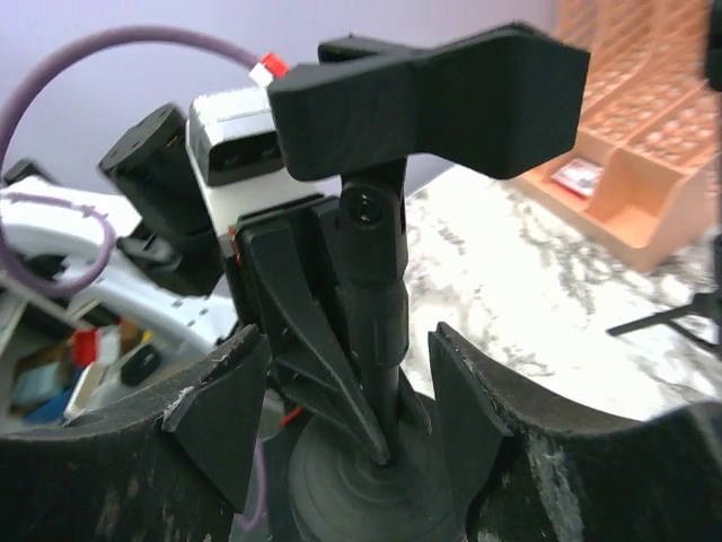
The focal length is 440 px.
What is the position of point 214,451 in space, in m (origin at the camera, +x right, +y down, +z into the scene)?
(-0.033, 0.038, 0.095)

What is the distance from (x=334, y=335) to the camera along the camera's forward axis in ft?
0.702

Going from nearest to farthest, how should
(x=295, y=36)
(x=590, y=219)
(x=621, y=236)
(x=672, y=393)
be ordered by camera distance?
(x=672, y=393), (x=621, y=236), (x=590, y=219), (x=295, y=36)

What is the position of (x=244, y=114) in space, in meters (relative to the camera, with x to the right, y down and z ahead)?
(-0.050, -0.066, 0.182)

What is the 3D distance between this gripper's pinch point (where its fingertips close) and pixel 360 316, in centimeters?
2.1

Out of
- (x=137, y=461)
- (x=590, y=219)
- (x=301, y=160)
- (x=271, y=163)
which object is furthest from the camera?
(x=590, y=219)

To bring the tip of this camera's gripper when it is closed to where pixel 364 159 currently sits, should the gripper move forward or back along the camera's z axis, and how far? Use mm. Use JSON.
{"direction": "back", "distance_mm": 30}

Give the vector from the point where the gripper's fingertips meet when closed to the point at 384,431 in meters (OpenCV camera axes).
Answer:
(0.015, 0.054, 0.056)

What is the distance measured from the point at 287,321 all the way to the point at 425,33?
585mm

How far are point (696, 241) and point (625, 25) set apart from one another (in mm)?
397

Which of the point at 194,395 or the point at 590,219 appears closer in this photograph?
the point at 194,395

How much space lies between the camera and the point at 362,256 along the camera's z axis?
148mm

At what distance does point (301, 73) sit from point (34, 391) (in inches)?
109.12

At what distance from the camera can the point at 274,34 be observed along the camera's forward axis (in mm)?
593

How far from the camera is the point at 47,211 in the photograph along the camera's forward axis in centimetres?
38.4

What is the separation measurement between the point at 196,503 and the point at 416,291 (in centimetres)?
52.5

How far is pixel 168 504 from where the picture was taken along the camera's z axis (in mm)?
74

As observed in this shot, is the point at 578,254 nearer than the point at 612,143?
No

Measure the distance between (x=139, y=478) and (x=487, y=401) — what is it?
59 millimetres

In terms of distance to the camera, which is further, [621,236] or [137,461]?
[621,236]

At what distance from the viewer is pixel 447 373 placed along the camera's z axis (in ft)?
0.375

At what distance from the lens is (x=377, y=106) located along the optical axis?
0.112 m

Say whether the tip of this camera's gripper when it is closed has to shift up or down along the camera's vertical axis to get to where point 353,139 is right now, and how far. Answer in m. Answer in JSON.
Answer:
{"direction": "up", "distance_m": 0.054}

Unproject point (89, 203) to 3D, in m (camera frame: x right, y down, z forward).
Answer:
(-0.239, -0.061, 0.381)

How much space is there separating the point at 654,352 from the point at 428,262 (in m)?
0.298

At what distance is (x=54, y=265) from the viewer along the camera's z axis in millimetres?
448

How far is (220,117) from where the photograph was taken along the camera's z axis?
0.586 feet
